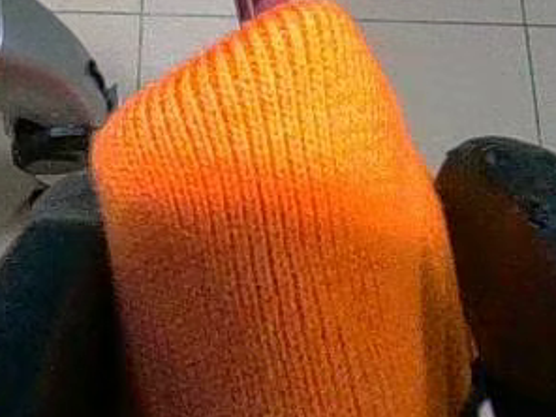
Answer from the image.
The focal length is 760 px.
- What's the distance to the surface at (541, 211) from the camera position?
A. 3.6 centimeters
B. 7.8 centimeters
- B
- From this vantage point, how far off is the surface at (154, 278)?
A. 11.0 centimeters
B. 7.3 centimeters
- B
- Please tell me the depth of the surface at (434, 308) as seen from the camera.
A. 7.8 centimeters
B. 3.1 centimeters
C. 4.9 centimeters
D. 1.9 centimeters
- A
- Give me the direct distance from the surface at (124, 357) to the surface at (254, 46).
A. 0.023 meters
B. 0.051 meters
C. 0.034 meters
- C
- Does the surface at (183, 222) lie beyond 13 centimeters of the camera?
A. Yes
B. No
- B
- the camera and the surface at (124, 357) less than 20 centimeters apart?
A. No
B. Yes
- B
